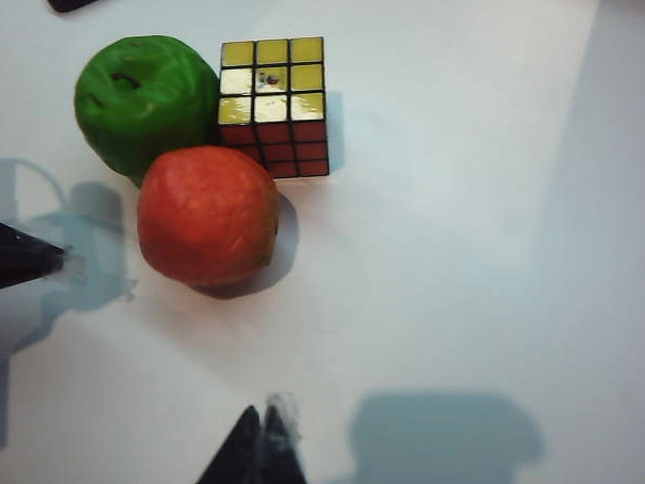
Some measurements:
how far in front of the tool tip is the wrinkled orange-red round fruit, along the approach
A rough figure will do. 12 centimeters.
How far in front of the tool tip does the glossy bright-green apple sit along the gripper's pointing direction, ignoring sideways offset? A rough figure will do. 18 centimeters.
The wrinkled orange-red round fruit is on the left or the right of the end effector? Left.
Say whether the arm needs to shift left or right to align with the glossy bright-green apple. Left.
